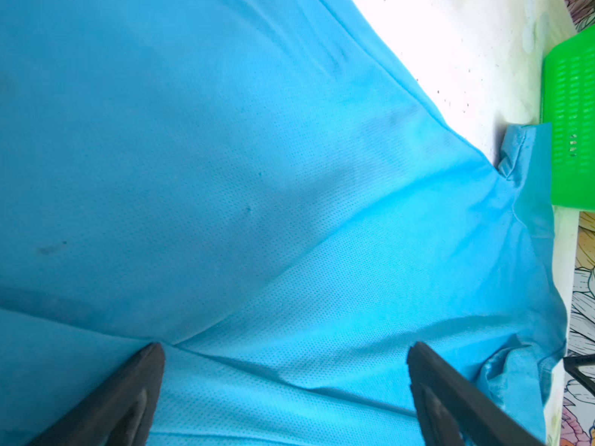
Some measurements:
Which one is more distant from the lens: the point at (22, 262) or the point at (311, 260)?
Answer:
point at (311, 260)
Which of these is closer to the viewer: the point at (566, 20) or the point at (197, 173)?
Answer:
point at (197, 173)
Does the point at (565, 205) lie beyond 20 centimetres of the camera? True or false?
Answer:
True.
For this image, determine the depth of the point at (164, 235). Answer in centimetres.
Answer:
9.5
